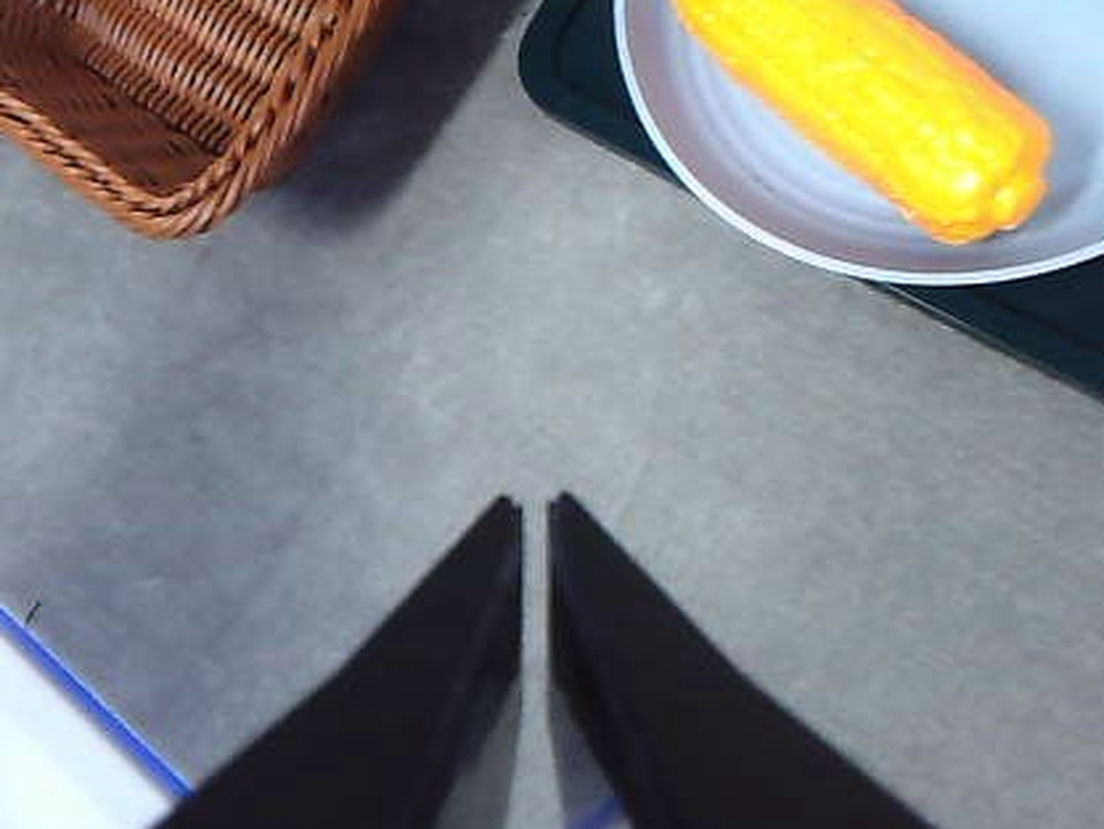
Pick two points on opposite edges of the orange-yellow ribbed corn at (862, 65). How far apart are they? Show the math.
True span ≈ 4.3 cm
Edges: (808, 134), (905, 12)
Span in the image = √((905 − 808)² + (134 − 12)²) = 156 px
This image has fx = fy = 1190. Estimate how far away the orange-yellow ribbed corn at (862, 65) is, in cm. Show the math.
Distance from the camera = focal length × true span / span in the image = 1190 × 4.3 / 156 = 32.8 cm
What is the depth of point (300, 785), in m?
0.071
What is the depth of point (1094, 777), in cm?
30.3
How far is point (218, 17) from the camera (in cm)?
46.7
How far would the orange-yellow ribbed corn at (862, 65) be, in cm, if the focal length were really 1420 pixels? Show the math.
Distance from the camera = focal length × true span / span in the image = 1420 × 4.3 / 156 = 39.1 cm
